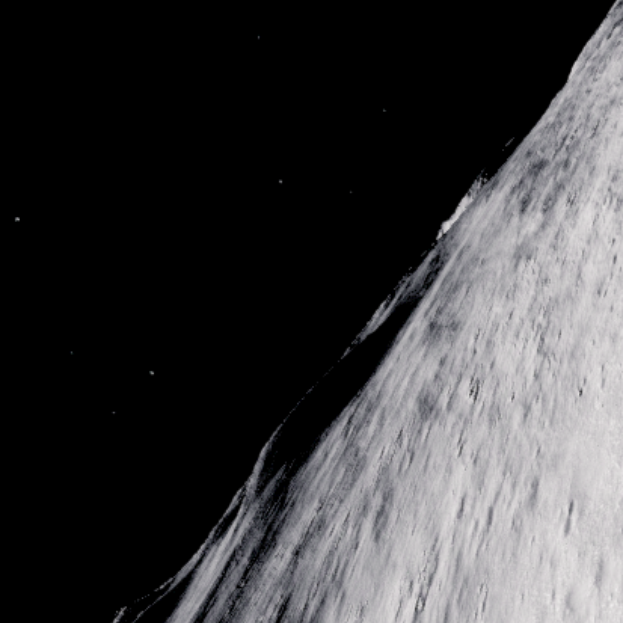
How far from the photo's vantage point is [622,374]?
418 inches

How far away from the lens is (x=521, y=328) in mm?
21339

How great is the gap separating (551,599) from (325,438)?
68585 mm

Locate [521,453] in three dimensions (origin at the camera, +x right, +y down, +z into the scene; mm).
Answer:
(6785, 4572, 14504)

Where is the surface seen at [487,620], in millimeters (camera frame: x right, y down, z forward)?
(4706, 8214, 11573)

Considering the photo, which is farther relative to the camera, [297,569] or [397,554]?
[297,569]

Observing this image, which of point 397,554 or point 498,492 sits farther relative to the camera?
point 397,554

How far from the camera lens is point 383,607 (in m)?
20.6

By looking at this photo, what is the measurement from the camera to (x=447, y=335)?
38.4m

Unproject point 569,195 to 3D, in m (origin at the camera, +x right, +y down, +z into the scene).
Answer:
(14.31, -6.30, 26.14)

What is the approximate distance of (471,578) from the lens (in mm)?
13810

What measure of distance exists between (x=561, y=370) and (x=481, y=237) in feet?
137

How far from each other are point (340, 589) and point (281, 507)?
138 feet

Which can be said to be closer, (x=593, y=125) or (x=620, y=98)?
(x=620, y=98)

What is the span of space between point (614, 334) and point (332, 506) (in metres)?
35.7

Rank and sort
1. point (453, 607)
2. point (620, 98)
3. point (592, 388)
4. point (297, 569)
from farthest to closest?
point (297, 569)
point (620, 98)
point (453, 607)
point (592, 388)

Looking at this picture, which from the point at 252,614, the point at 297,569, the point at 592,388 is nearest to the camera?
the point at 592,388

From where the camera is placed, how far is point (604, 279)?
1474 cm

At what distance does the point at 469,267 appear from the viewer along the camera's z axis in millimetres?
48107

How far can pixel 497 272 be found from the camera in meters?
34.0

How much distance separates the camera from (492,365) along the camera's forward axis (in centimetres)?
2271

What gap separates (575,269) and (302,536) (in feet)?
128

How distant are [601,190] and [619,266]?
318 inches
